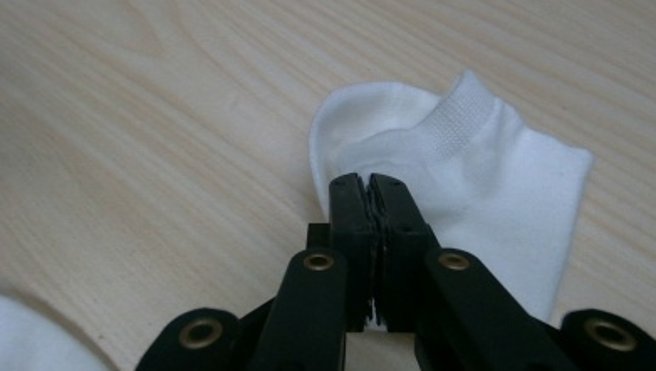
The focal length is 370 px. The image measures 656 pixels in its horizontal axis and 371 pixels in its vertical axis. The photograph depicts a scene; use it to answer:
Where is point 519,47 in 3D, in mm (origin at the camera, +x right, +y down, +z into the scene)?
(90, -65, 169)

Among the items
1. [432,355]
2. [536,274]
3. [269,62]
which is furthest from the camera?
[269,62]

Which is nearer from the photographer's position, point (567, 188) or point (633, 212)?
point (567, 188)

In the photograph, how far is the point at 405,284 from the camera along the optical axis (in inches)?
2.95

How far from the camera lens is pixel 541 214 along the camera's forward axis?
107 mm

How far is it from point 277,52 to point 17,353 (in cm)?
13.6

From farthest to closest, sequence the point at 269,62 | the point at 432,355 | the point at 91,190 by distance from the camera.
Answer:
the point at 269,62 → the point at 91,190 → the point at 432,355

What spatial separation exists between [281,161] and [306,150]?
1.1cm

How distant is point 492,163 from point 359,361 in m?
0.074

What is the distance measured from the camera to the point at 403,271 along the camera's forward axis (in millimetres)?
74

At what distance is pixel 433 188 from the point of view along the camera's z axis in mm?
107

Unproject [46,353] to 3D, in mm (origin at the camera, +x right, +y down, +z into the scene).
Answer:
(-82, 49, 106)

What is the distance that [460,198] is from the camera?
109mm

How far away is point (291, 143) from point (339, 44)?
5.5cm

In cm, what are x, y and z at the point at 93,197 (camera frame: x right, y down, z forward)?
(-8.3, 0.4, 13.0)

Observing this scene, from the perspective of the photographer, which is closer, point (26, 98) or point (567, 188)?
point (567, 188)

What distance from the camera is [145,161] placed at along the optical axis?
0.136m

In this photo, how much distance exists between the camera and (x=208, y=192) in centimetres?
13.3

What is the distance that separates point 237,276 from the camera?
122mm

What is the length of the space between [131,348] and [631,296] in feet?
0.552

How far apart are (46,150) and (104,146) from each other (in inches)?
0.83

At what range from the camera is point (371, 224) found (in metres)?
0.082

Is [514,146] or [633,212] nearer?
[514,146]
